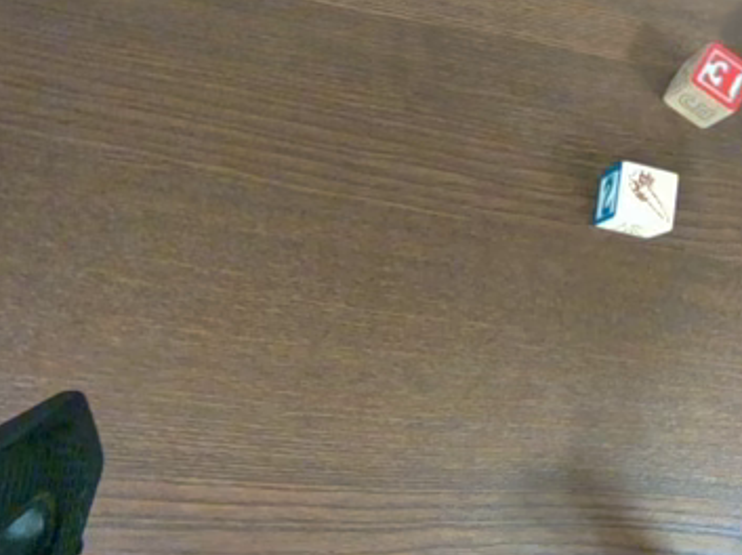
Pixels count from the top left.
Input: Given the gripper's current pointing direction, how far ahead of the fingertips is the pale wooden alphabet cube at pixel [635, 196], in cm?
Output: That'd be 23.4 cm.
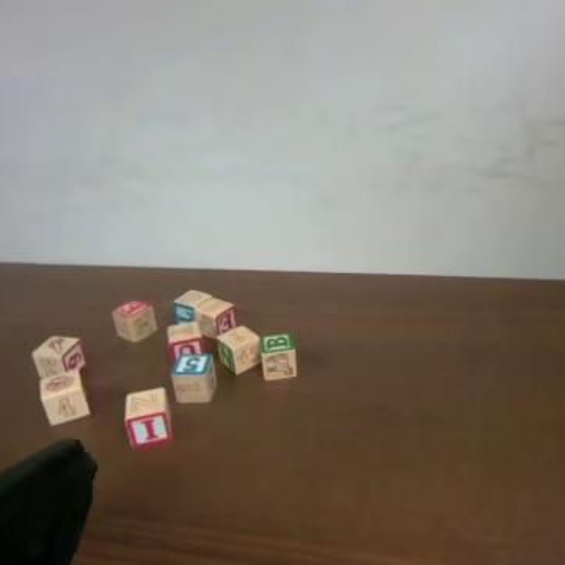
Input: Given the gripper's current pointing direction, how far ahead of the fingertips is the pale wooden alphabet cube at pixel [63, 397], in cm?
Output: That'd be 26.2 cm.
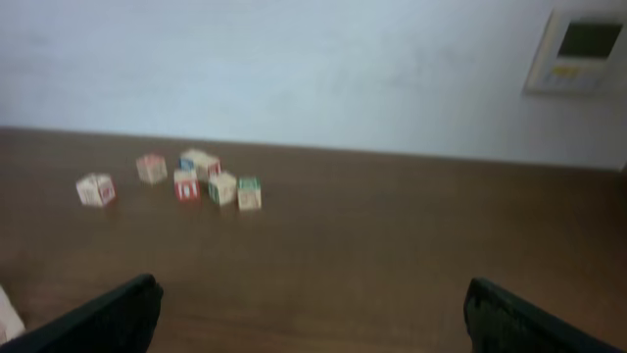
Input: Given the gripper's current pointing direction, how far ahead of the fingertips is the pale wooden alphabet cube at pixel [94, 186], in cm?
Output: That'd be 29.5 cm.
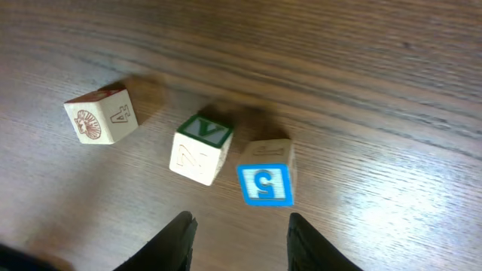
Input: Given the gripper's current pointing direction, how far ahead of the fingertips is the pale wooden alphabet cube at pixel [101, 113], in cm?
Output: That'd be 7.4 cm.
